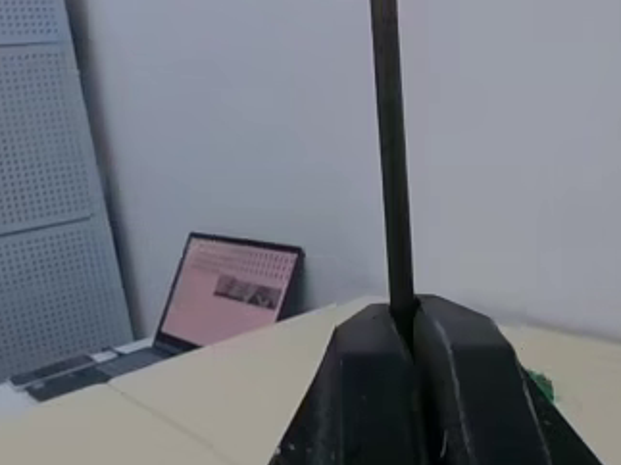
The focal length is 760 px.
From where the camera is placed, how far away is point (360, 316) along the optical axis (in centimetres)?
9.0

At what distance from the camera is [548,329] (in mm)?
854

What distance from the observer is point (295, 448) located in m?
0.07

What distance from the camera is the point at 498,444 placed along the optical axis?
66mm

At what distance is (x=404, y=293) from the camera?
0.10m

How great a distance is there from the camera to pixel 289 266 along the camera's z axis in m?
1.30

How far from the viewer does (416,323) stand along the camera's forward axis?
0.09 metres
